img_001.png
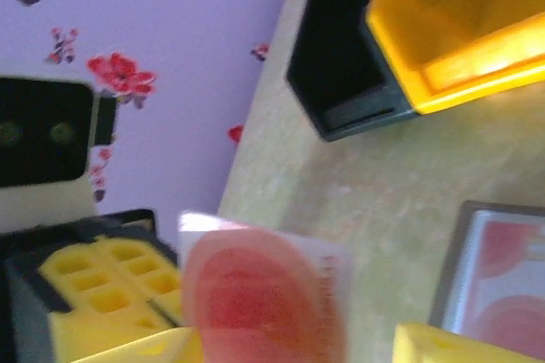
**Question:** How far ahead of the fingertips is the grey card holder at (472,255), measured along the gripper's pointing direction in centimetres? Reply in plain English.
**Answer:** About 10.5cm.

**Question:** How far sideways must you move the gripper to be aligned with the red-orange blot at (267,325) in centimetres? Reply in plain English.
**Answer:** 0.7cm left.

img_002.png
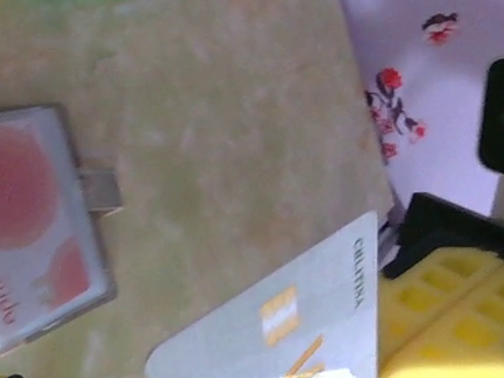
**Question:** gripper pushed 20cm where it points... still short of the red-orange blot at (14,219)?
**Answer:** no

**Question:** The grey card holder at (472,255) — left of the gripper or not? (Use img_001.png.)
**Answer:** no

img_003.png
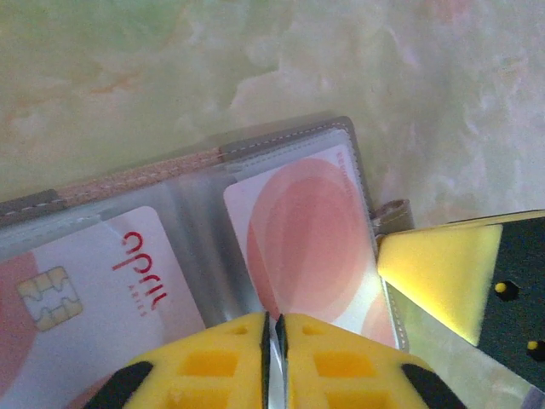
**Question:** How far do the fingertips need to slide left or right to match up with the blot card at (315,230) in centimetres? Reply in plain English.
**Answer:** Best guess: 1.2cm right.

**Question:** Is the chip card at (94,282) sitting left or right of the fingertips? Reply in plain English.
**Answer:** I'd say left.

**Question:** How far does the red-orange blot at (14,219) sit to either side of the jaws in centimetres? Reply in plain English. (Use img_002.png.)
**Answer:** That's 10.4cm left.

